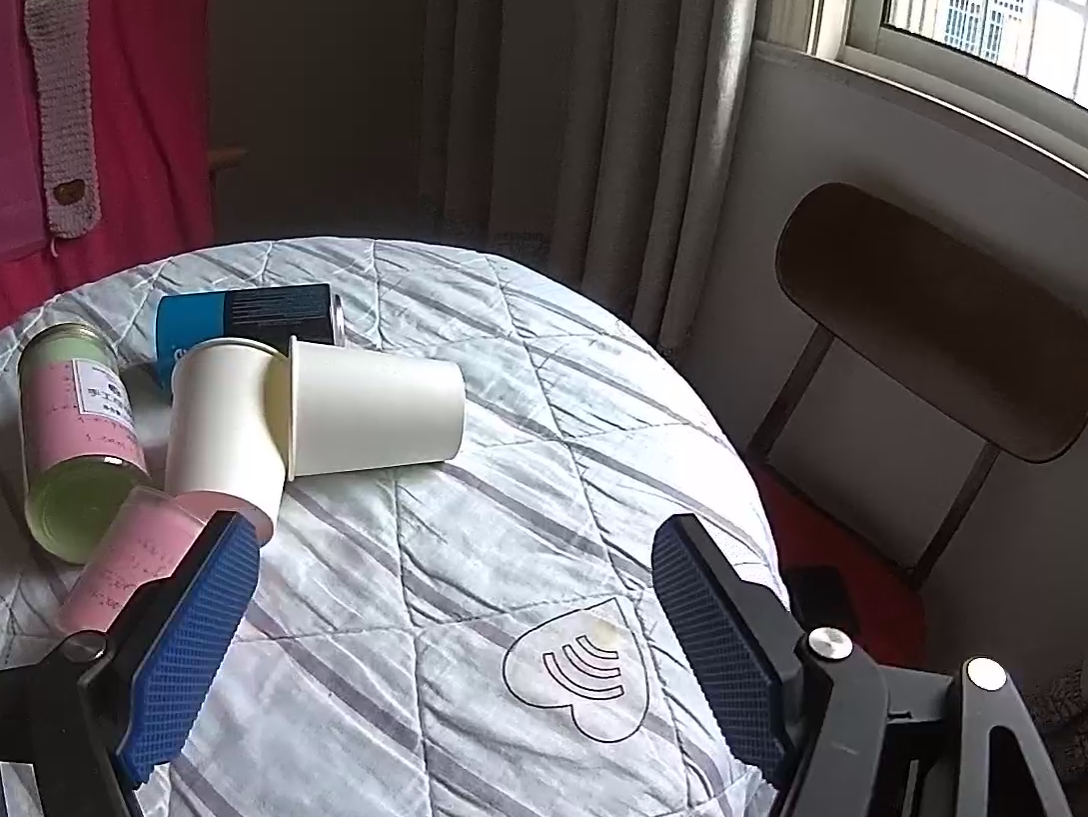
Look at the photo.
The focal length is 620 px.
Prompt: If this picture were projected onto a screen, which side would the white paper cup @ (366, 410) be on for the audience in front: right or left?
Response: left

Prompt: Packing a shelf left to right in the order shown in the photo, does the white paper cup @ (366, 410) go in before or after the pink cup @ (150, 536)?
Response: after

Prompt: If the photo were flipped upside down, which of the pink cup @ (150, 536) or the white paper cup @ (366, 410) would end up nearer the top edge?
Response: the pink cup

